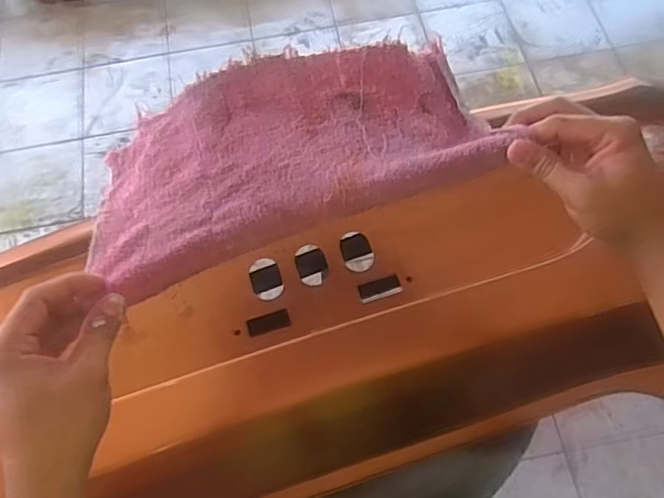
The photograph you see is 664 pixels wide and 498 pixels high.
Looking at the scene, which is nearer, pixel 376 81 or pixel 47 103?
pixel 376 81

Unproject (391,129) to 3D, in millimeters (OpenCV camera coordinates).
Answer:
(47, -96, 443)

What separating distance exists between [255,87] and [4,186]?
1.764 meters

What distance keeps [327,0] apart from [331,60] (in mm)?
1974

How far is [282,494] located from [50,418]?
339 mm

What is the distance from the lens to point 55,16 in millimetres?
2286

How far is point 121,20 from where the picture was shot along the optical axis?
2252mm

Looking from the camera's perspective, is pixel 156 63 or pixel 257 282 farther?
pixel 156 63

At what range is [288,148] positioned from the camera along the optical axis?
435 millimetres

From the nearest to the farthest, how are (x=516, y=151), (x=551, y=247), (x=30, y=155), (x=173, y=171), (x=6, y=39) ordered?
(x=516, y=151) → (x=173, y=171) → (x=551, y=247) → (x=30, y=155) → (x=6, y=39)

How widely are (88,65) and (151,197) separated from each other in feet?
6.521

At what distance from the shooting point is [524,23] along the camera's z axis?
2.143m

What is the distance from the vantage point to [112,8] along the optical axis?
229.6 centimetres

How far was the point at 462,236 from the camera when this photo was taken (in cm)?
69.2

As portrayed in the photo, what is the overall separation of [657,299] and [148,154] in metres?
0.405

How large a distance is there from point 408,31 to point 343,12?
1.071ft

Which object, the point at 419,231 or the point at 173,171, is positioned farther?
the point at 419,231

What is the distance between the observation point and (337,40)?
2.068 m

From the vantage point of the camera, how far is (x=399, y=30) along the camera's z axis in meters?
2.016

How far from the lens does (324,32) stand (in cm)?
211.7

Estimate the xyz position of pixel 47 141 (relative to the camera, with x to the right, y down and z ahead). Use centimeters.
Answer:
(-103.3, -38.9, 200.8)

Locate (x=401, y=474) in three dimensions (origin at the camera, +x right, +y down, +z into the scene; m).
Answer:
(0.081, 0.262, 0.643)

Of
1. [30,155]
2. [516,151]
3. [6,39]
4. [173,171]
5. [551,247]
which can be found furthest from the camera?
[6,39]
